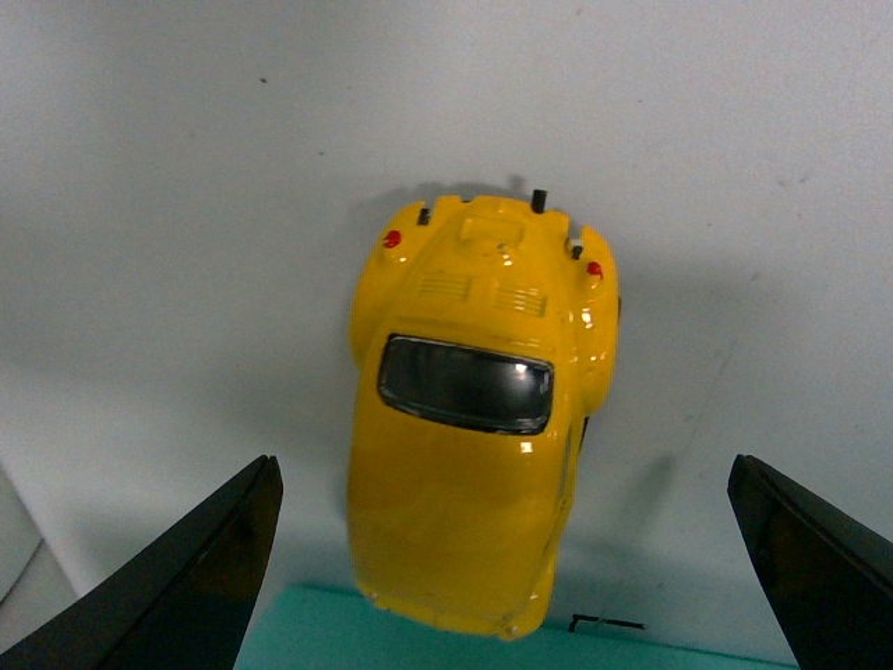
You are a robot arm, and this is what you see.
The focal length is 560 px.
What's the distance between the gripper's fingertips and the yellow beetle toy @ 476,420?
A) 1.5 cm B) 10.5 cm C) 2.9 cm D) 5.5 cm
C

